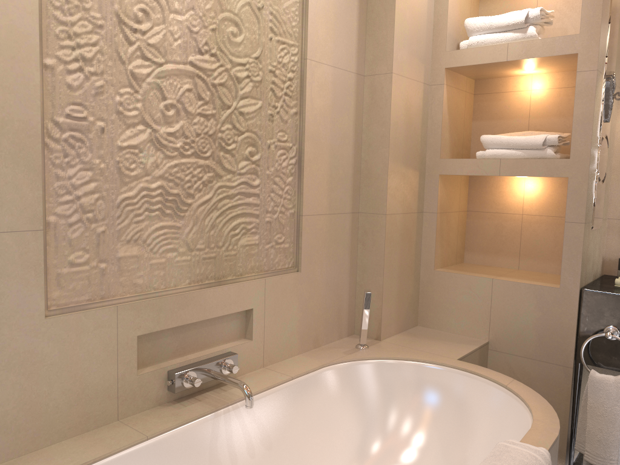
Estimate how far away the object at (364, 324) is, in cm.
239.0
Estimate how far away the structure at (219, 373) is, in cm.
180.5
